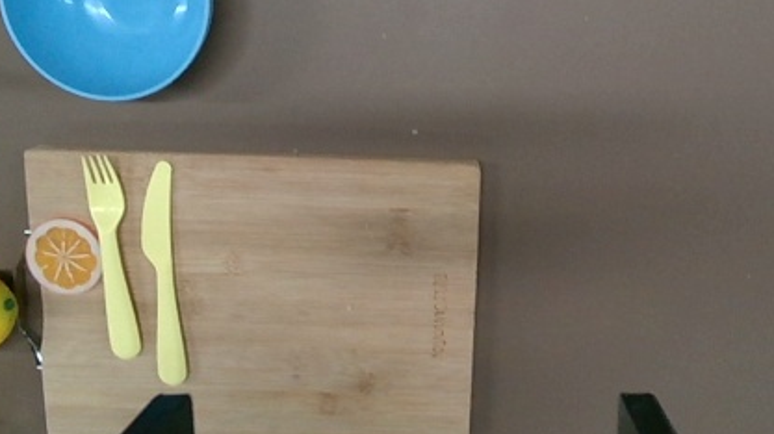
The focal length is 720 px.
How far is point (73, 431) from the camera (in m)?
0.558
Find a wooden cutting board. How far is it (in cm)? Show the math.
Location: (325, 269)
Edge pixels: (43, 296), (473, 310)
Apparent size = √((473 - 43)² + (310 - 296)²) = 430 px
True size ≈ 32.3 cm
Depth = focal length · true size / apparent size = 720 · 32.3 / 430 = 54.1 cm
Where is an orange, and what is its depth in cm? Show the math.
Location: (62, 245)
Edge pixels: (26, 255), (99, 255)
Apparent size = 99 - 26 = 73 px
True size ≈ 5.4 cm
Depth = focal length · true size / apparent size = 720 · 5.4 / 73 = 53.3 cm
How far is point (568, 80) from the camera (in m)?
0.524
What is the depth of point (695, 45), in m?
0.520
